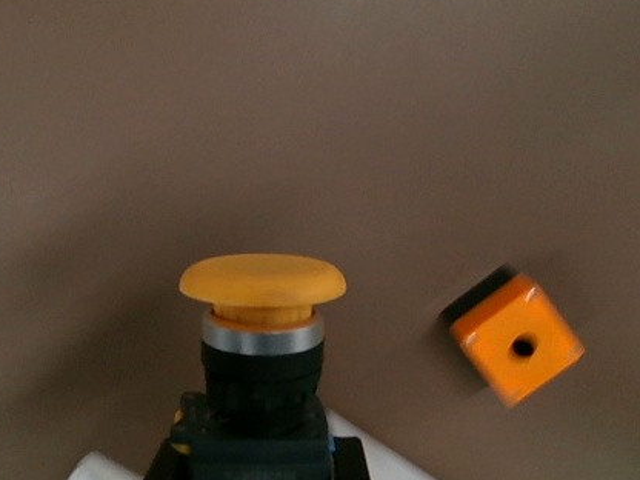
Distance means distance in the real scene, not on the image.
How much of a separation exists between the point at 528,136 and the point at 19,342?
470 millimetres

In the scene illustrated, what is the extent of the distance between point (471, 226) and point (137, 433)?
1.159 ft

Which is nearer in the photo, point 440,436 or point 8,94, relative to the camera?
point 8,94

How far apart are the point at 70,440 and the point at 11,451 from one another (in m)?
0.055

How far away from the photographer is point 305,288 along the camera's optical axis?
141 mm

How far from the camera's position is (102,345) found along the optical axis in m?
0.515

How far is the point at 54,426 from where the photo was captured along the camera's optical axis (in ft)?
1.740

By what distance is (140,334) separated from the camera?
51.6 centimetres

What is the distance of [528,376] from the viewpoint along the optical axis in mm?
487

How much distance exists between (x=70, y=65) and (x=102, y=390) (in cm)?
27.9

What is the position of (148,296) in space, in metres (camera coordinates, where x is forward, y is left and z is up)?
(0.507, 0.148, -0.048)

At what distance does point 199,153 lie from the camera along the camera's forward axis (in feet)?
1.581

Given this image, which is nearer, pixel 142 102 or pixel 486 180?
pixel 142 102

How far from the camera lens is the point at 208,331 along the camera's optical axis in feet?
0.469

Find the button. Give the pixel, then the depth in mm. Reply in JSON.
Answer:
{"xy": [260, 386], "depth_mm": 137}

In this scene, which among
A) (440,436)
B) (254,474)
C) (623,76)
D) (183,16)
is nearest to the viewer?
(254,474)

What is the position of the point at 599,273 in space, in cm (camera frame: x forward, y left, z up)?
(53.7, -24.9, -3.0)

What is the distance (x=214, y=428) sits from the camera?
0.138 metres
